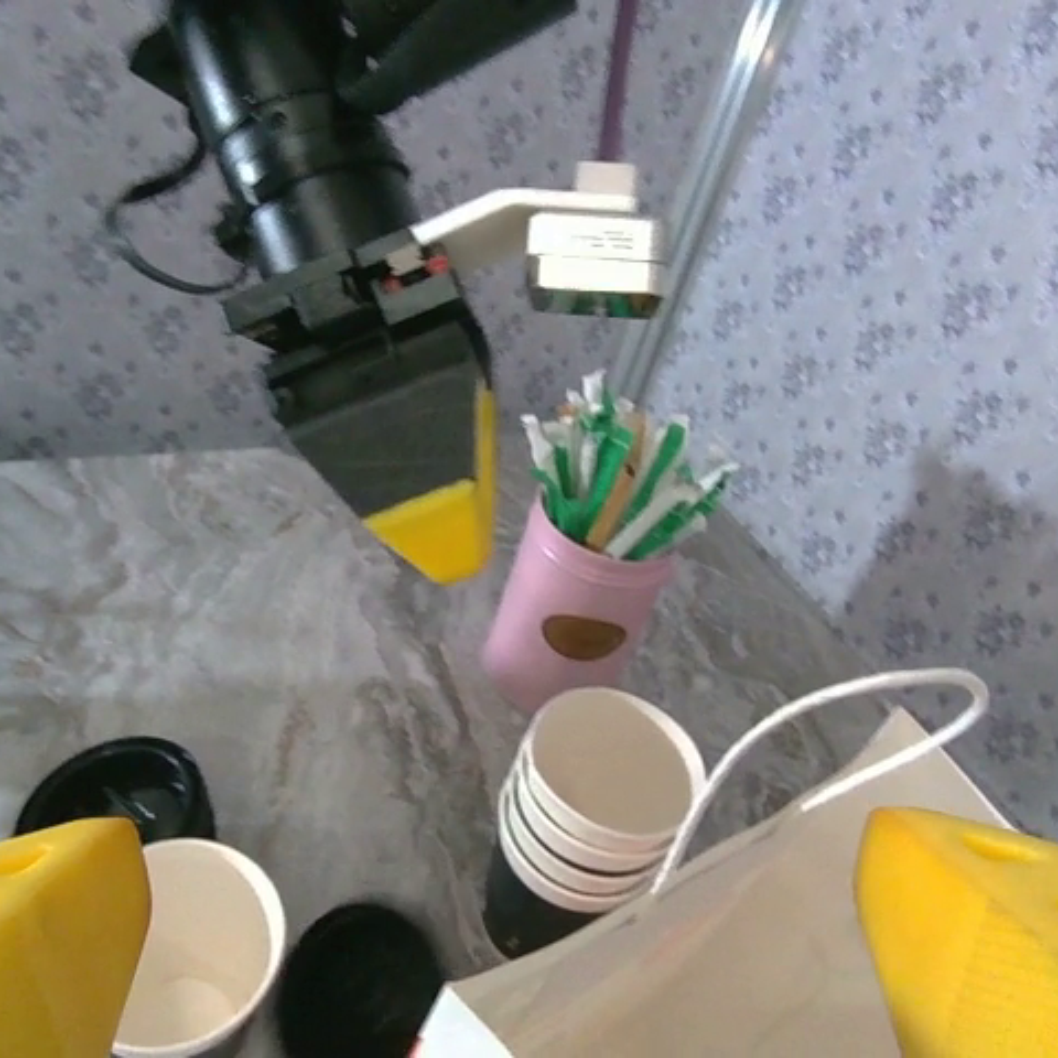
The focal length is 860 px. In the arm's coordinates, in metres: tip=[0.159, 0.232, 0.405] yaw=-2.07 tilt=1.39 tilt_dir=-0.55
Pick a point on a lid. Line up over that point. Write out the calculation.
Lid: pixel (146, 781)
Going straight down, the gripper lands: below the image
Gap right in the image ~ -0.111 m
Gap up in the image ~ 0.235 m
Image right, in the arm's axes = (cos(yaw), sin(yaw)) = (cos(-2.07), sin(-2.07)) = (-0.479, -0.878)
Image up, in the arm's axes = (-sin(yaw), cos(yaw)) = (0.878, -0.479)
Move = gap right * image right + gap up * image up = -0.111 * (-0.479, -0.878) + 0.235 * (0.878, -0.479) = (0.259, -0.015) m
Target = tip + move = (0.159, 0.232) + (0.259, -0.015) = (0.418, 0.217) m
Length of the move = sqrt(0.259**2 + (-0.015)**2) = 0.259 m
Lined up before moving (within 0.02 m)? 0.259 >= 0.02, so no
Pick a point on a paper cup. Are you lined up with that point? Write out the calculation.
Paper cup: pixel (616, 772)
Going straight down, the gripper lands: below the image
Gap right in the image ~ 0.132 m
Gap up in the image ~ 0.243 m
Image right, in the arm's axes = (cos(yaw), sin(yaw)) = (cos(-2.07), sin(-2.07)) = (-0.479, -0.878)
Image up, in the arm's axes = (-sin(yaw), cos(yaw)) = (0.878, -0.479)
Move = gap right * image right + gap up * image up = 0.132 * (-0.479, -0.878) + 0.243 * (0.878, -0.479) = (0.150, -0.232) m
Target = tip + move = (0.159, 0.232) + (0.150, -0.232) = (0.309, 0.000) m
Length of the move = sqrt(0.150**2 + (-0.232)**2) = 0.276 m
Lined up (within 0.02 m)? 0.276 >= 0.02, so no
